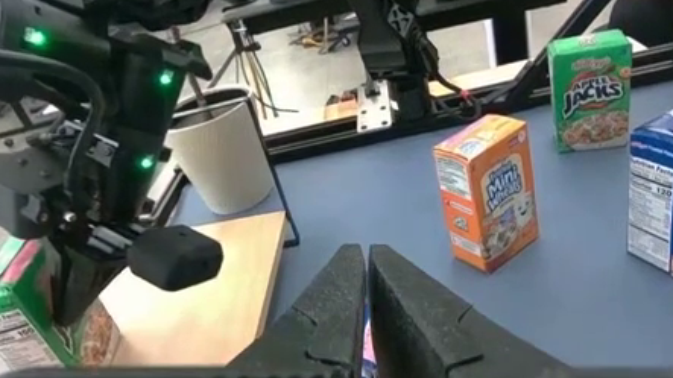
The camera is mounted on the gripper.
> the depth at the surface at (91, 102) in inches?
11.0
> Need depth of the surface at (407, 287) from the camera. Answer in inches.
3.3
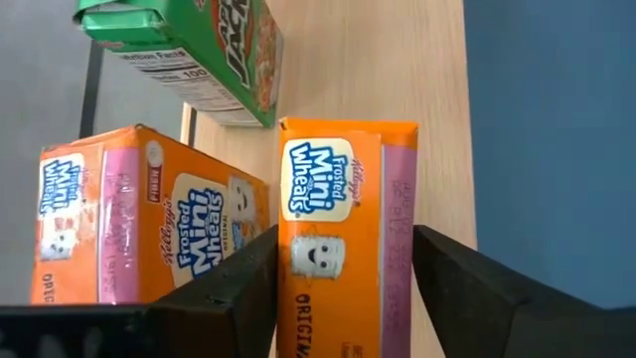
> the depth at the surface at (277, 129) in inches?
9.1
> Need depth of the surface at (53, 174) from the camera. Answer in inches.
4.4
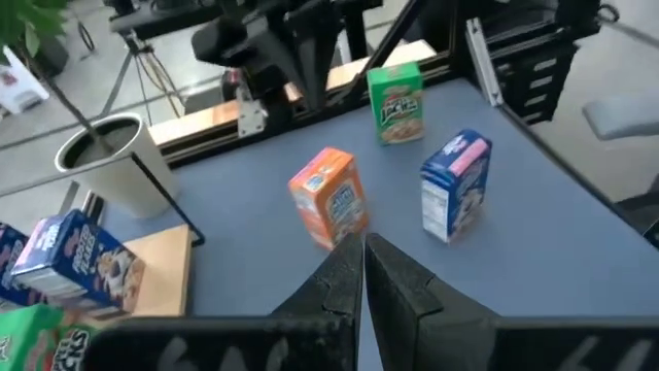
> the depth at the surface at (599, 116) in inches?
25.5
> Need depth of the surface at (153, 230) from the camera. Answer in inches.
21.0
